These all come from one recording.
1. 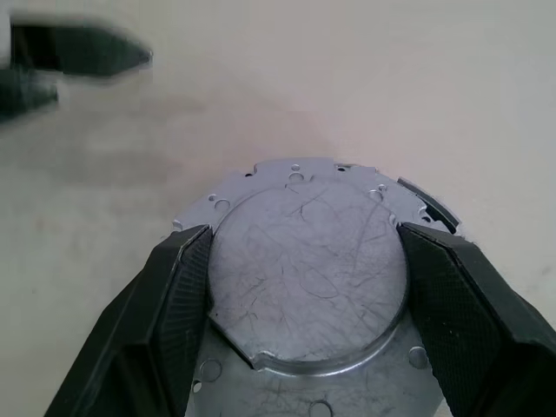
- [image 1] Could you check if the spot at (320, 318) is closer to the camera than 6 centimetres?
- no
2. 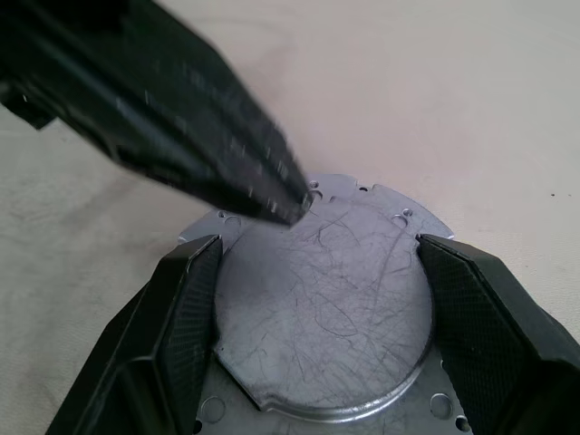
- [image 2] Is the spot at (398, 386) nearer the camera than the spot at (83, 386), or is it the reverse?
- the spot at (83, 386)
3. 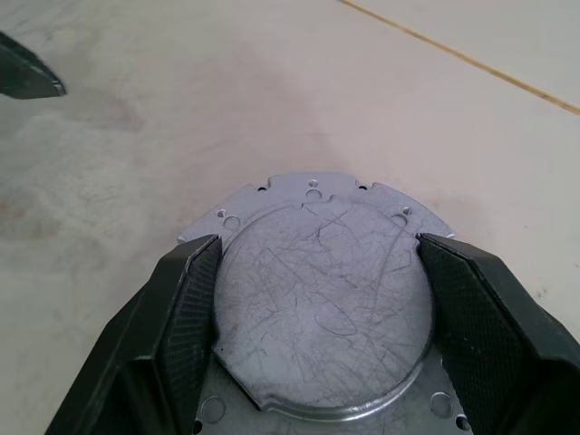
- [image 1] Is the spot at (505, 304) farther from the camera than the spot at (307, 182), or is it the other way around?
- the spot at (307, 182)
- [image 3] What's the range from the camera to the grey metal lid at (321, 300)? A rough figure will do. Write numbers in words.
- nine centimetres
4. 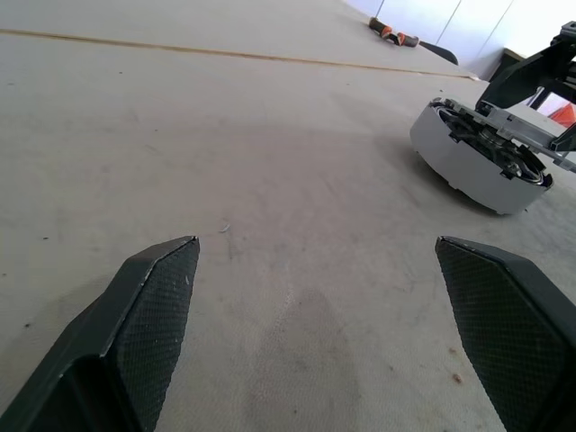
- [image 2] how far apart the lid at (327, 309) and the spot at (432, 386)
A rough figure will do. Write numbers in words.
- three centimetres
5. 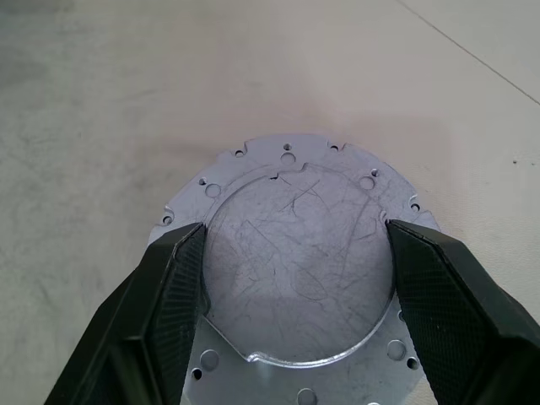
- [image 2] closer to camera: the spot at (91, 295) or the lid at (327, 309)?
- the lid at (327, 309)
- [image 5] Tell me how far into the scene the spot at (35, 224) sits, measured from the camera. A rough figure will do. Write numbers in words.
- fifteen centimetres
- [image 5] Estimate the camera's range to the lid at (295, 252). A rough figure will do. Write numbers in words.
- ten centimetres
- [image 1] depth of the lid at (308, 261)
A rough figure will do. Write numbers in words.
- nine centimetres
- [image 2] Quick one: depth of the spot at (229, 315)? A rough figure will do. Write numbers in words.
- nine centimetres
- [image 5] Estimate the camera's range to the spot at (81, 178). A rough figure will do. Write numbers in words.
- sixteen centimetres
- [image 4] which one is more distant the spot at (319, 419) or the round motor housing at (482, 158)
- the round motor housing at (482, 158)
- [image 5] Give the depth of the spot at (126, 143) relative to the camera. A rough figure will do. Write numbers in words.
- sixteen centimetres
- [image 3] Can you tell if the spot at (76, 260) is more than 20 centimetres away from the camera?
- no
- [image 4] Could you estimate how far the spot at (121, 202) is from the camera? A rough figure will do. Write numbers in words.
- fourteen centimetres
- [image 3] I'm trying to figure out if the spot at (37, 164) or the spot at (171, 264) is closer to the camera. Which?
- the spot at (171, 264)
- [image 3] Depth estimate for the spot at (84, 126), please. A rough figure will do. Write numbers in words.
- twenty centimetres
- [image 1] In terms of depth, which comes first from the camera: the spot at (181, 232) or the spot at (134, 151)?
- the spot at (181, 232)
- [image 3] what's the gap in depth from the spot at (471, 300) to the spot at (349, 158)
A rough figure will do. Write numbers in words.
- ten centimetres
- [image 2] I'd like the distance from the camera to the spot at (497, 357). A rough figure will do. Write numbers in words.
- six centimetres
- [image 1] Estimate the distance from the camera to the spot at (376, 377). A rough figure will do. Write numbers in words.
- eight centimetres
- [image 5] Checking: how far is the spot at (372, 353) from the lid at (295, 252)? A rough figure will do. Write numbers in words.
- three centimetres
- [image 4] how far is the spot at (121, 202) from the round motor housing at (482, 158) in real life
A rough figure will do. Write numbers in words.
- twenty-one centimetres
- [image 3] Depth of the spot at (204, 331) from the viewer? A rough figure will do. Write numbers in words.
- eight centimetres
